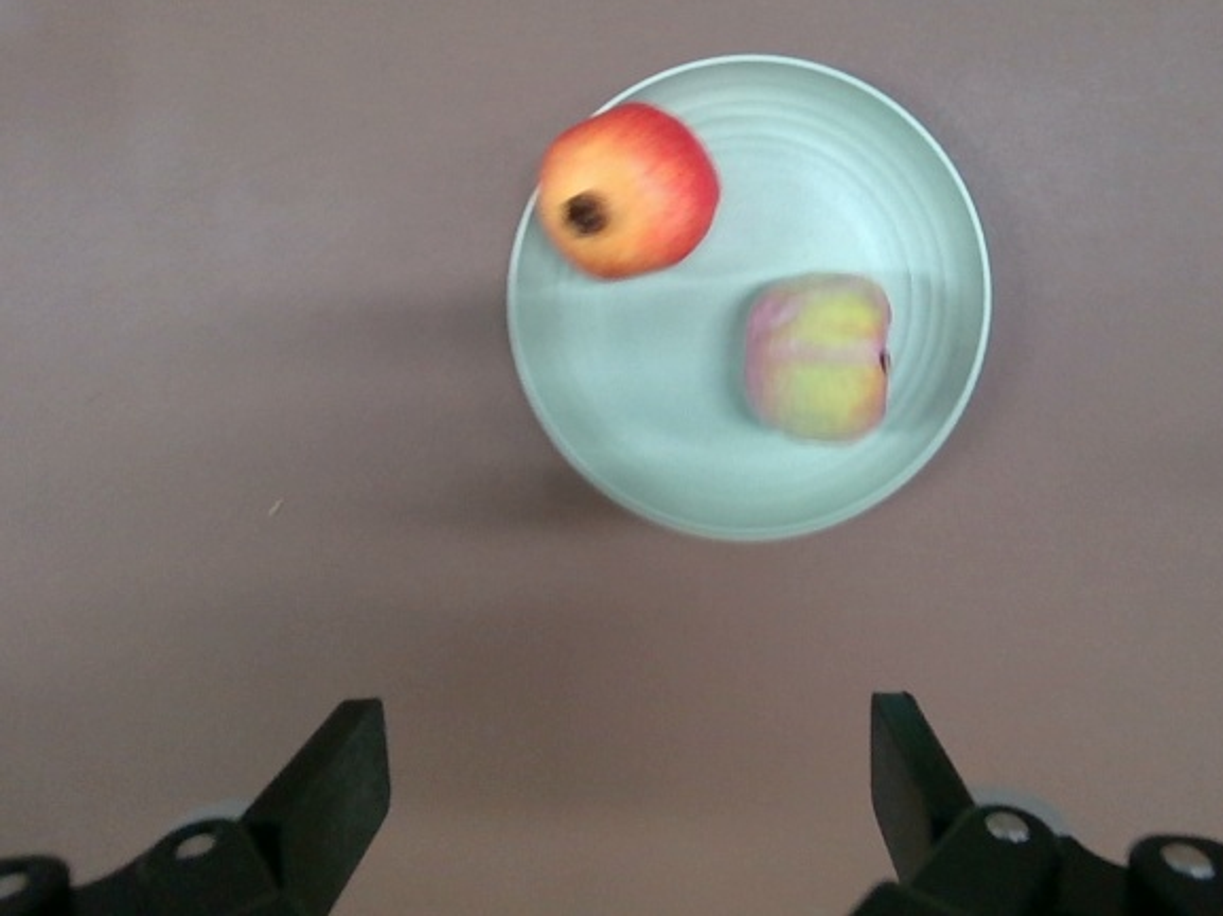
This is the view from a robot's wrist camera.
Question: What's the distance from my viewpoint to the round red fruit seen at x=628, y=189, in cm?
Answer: 31.2

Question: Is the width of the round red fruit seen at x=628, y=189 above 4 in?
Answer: Nope

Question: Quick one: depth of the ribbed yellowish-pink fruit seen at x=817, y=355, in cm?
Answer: 33.9

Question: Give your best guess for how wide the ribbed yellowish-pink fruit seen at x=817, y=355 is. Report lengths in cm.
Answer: 6.0

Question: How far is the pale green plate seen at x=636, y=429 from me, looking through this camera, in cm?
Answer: 42.1

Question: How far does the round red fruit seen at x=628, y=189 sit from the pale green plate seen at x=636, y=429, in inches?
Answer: 5.6

